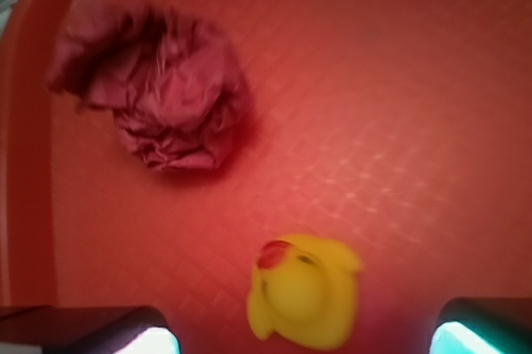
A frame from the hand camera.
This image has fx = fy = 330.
Query: Okay, the crumpled red paper ball at pixel (154, 83) versus the orange tray at pixel (467, 117): which one's closer to the camera? Answer in a sentence.
Result: The crumpled red paper ball is in front.
Query: Not the length, the width: how wide is the crumpled red paper ball at pixel (154, 83)? Answer in a sentence.
Result: I'd estimate 5.1 cm.
